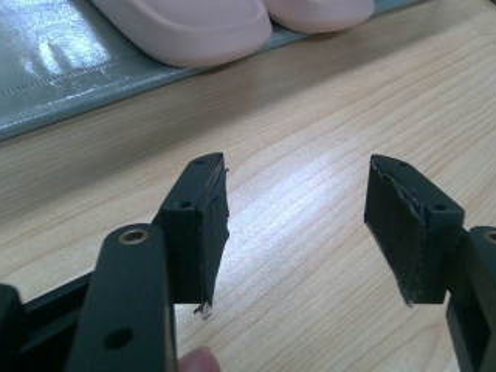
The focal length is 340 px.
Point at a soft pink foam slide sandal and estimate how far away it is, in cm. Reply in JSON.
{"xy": [192, 33], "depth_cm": 18.6}
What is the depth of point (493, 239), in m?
0.072
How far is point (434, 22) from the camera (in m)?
0.333
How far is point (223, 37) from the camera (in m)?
0.195
